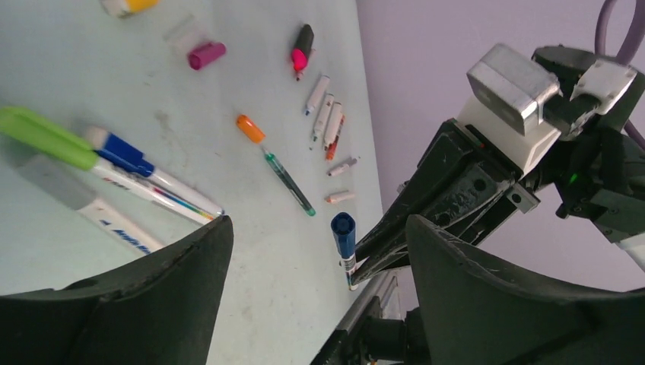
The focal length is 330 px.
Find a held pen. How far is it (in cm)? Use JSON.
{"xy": [343, 235], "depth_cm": 16.5}
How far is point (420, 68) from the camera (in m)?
0.765
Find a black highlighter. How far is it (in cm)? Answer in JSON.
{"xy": [303, 46], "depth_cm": 42.0}
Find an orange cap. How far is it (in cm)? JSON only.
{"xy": [249, 128], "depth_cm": 30.1}
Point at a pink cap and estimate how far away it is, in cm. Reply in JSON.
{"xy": [207, 54], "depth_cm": 25.4}
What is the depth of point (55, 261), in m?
0.154
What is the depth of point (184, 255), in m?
0.098
